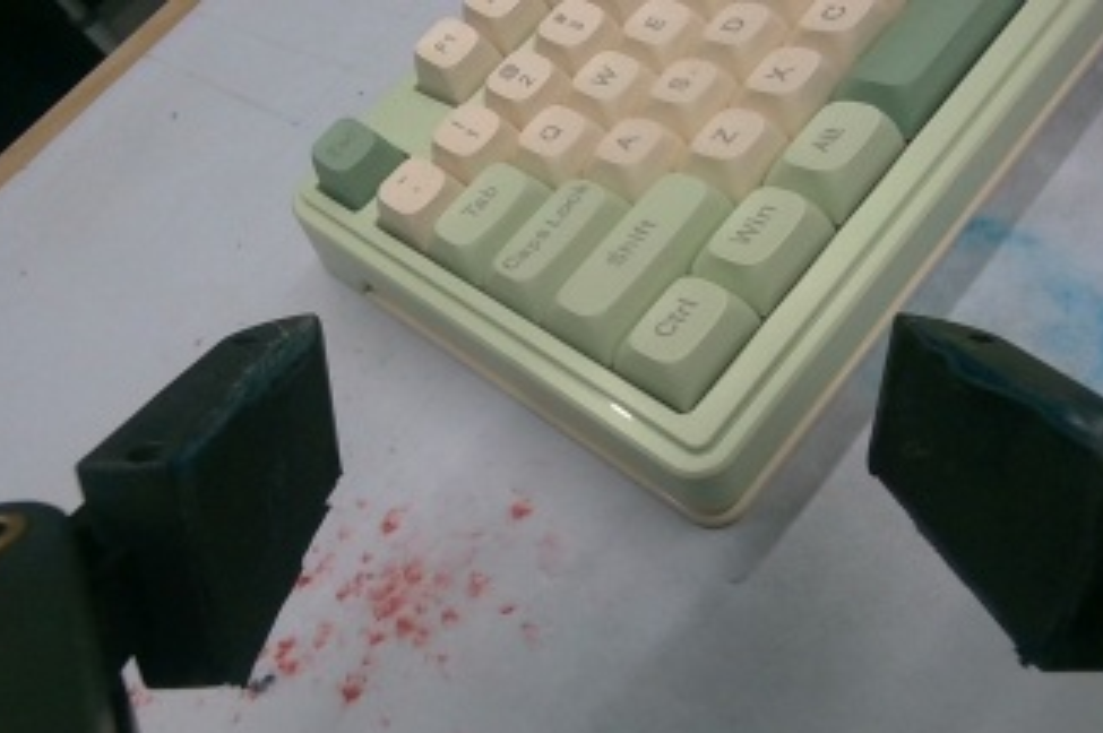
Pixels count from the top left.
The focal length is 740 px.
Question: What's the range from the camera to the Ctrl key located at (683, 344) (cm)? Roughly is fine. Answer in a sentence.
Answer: Along the camera's viewing axis, the Ctrl key located at (683, 344) is 13 centimeters out.

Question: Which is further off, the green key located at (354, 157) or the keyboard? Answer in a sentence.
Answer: Between the green key located at (354, 157) and the keyboard, the more distant from the lens is the green key.

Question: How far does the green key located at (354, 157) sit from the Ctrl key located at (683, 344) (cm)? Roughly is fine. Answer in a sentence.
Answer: The estimated distance from the green key located at (354, 157) to the Ctrl key located at (683, 344) is 10 centimeters.

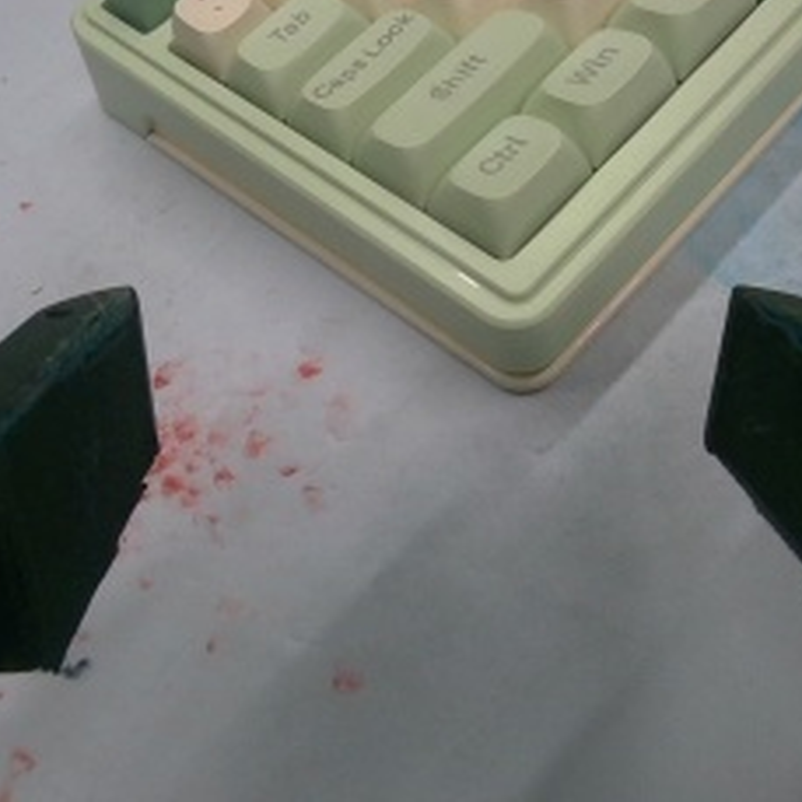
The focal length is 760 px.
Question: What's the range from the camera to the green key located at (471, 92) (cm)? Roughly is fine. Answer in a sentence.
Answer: Along the camera's viewing axis, the green key located at (471, 92) is 13 centimeters out.

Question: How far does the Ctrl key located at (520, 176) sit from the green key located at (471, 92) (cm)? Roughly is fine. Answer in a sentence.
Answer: The estimated distance from the Ctrl key located at (520, 176) to the green key located at (471, 92) is 2 centimeters.

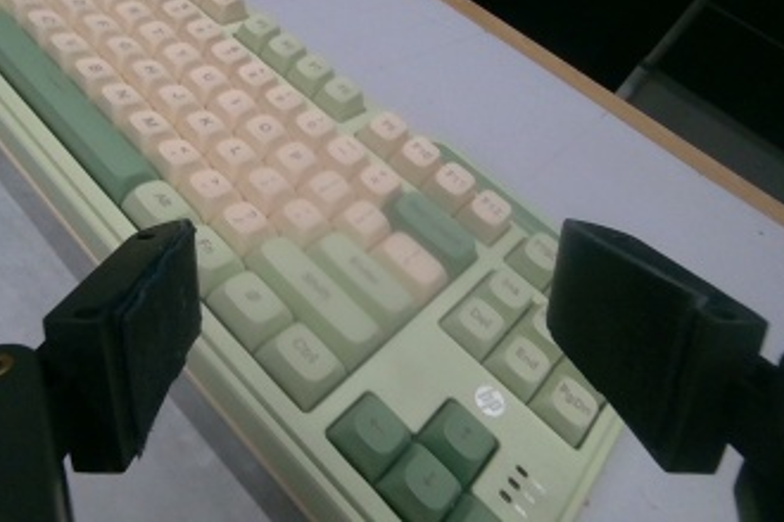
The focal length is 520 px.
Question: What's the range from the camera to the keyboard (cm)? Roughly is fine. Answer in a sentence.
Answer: Along the camera's viewing axis, the keyboard is 16 centimeters out.

